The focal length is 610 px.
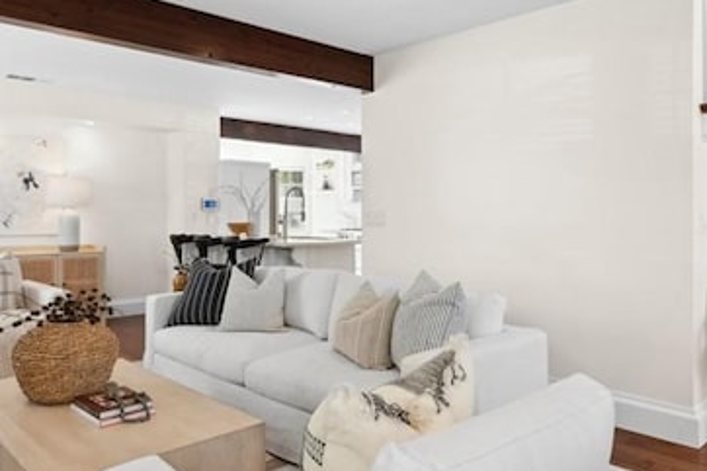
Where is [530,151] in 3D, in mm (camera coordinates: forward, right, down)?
(3780, 1093, -523)

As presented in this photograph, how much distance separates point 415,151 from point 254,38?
54.7 inches

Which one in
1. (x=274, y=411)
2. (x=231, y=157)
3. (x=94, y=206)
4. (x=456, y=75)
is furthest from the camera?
(x=231, y=157)

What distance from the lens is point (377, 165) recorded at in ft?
15.5

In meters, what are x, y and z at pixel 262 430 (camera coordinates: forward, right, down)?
(2.33, -0.35, 0.74)

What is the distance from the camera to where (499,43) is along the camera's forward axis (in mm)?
3908

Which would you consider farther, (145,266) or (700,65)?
(145,266)

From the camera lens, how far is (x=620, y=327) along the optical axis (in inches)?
135

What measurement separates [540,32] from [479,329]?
1.92 m

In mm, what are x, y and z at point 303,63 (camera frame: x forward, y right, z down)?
(4290, -356, -1223)

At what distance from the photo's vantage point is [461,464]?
899 mm

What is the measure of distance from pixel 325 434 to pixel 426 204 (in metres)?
3.39

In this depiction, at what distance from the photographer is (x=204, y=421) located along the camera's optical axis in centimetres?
235

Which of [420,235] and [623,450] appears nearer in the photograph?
[623,450]

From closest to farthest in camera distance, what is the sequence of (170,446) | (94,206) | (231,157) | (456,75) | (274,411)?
(170,446), (274,411), (456,75), (94,206), (231,157)

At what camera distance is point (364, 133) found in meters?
4.83

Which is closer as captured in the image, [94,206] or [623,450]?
[623,450]

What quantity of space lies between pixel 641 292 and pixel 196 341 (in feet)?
8.24

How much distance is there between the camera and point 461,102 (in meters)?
4.15

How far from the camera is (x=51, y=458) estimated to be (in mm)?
1995

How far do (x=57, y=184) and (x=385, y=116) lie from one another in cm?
372

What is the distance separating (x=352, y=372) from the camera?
283 centimetres

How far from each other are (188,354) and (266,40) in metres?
2.10
